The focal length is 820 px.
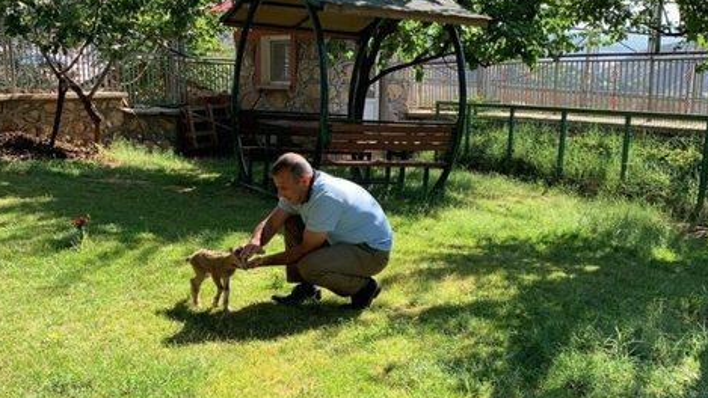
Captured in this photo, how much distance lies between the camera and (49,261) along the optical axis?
20.9 feet

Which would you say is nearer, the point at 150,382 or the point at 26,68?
the point at 150,382

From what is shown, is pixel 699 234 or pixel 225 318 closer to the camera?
pixel 225 318

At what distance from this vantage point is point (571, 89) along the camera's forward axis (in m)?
17.7

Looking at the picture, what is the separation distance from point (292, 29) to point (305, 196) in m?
7.31

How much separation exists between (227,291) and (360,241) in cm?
92

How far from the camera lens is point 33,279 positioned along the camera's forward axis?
588 cm

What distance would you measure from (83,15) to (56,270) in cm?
714

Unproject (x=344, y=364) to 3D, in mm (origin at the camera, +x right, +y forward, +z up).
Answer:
(-50, 4449, -908)

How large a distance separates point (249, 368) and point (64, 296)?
1.87 meters

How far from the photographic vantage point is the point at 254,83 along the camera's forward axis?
58.0 ft

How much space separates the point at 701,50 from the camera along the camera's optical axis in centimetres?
1488

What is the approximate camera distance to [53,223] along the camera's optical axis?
7.83m

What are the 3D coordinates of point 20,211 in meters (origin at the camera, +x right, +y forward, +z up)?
(-3.48, 8.42, -0.13)

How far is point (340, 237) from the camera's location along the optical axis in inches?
210

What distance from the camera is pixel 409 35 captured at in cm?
1250

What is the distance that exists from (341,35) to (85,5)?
396 cm

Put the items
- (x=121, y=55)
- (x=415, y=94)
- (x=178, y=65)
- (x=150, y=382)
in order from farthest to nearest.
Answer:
(x=415, y=94) → (x=178, y=65) → (x=121, y=55) → (x=150, y=382)

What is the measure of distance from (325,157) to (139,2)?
5.05 metres

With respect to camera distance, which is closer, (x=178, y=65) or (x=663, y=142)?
(x=663, y=142)

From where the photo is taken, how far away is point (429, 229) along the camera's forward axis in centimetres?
861

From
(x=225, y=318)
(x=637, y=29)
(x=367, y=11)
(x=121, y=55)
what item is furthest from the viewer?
(x=121, y=55)

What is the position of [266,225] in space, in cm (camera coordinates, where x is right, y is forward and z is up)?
(-57, 525, -17)
